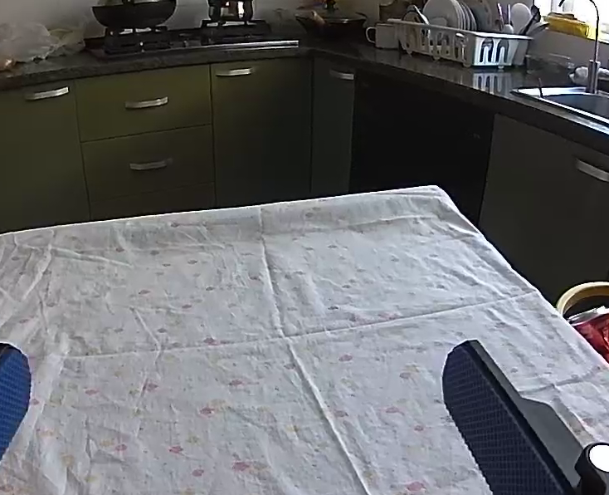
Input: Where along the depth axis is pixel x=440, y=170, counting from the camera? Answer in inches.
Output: Close to 53.4 in.
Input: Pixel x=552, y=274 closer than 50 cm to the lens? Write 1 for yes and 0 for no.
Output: 0
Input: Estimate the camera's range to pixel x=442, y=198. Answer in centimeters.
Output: About 70.3 cm.
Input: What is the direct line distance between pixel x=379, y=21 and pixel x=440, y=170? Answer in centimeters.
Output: Estimated: 84.0 cm.
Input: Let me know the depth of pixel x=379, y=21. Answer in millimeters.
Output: Depth: 1857 mm.
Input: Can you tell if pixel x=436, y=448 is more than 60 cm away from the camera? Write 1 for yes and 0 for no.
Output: 0
